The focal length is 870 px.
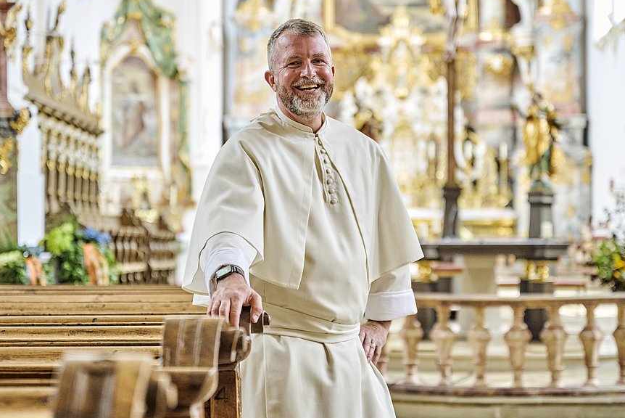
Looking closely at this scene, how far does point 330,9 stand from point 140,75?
4583 millimetres

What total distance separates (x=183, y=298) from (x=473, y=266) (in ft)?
16.6

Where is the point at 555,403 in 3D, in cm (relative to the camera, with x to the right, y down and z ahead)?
(140, 111, 502)

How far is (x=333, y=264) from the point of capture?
6.98 feet

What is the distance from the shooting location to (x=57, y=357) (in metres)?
1.96

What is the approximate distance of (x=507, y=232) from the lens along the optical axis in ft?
56.4

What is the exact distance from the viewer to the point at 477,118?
18159 millimetres

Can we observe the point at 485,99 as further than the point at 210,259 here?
Yes

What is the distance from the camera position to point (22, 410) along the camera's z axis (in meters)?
1.24

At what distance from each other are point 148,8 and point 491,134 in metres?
7.36

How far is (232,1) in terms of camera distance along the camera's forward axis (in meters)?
18.9

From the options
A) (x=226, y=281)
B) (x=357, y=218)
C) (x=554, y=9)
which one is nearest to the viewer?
(x=226, y=281)

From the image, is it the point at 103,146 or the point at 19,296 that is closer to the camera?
the point at 19,296

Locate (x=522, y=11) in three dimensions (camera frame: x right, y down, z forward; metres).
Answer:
(4.43, -4.15, 18.35)

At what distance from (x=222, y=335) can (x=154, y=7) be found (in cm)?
1574

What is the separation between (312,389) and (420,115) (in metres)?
15.7

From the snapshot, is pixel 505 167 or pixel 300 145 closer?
pixel 300 145

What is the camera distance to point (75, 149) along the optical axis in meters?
10.1

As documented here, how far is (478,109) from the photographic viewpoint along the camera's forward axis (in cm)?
1819

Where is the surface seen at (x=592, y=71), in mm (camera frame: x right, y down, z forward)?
(5568, -2730, 17302)

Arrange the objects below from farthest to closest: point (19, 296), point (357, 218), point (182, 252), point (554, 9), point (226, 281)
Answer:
point (554, 9) → point (182, 252) → point (19, 296) → point (357, 218) → point (226, 281)

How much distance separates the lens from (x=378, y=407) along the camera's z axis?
219 cm

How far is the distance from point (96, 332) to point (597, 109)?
1614 cm
